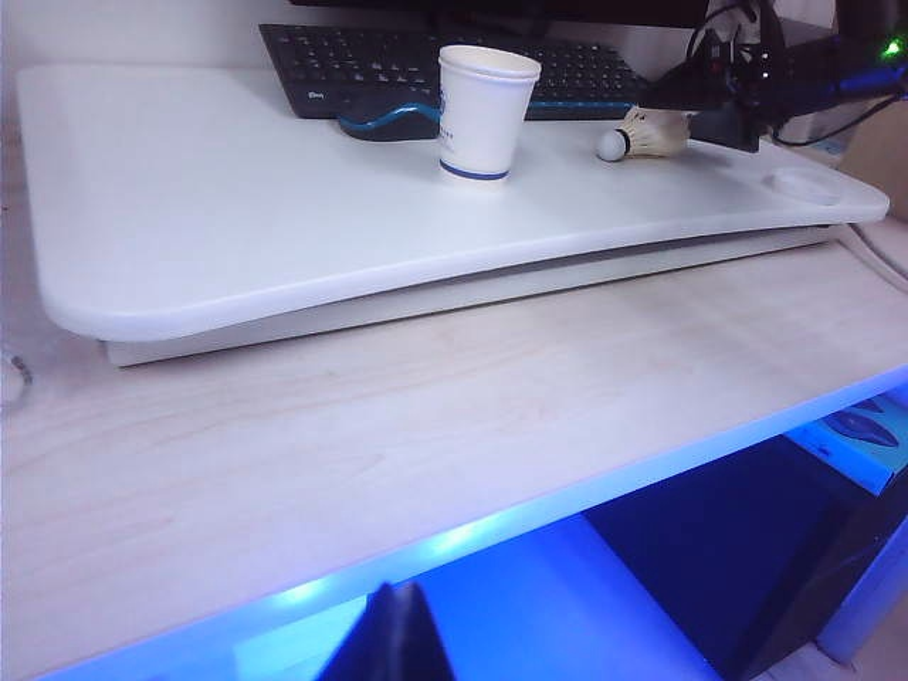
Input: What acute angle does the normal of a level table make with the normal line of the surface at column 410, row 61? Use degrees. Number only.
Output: 20
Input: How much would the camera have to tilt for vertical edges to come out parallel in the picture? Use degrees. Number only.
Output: 34
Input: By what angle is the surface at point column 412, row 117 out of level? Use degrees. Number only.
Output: 86
